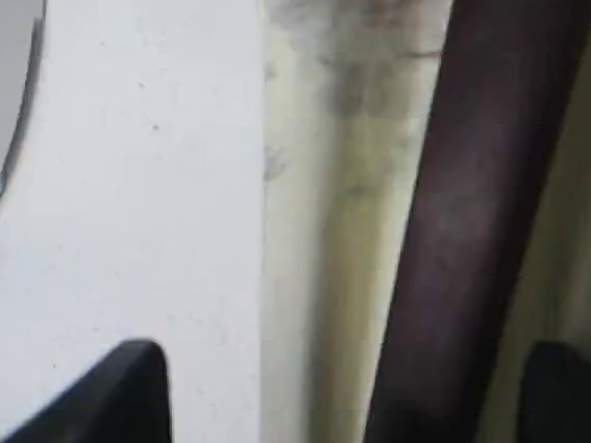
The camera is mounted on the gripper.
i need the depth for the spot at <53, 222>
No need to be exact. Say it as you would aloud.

two hundred seventy-nine millimetres

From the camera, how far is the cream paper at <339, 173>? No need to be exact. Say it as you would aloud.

one hundred thirty millimetres

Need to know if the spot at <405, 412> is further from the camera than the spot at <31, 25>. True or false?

false

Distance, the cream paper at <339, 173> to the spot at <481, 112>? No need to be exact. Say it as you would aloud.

twenty-nine millimetres

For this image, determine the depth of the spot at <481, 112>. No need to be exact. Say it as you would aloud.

one hundred six millimetres

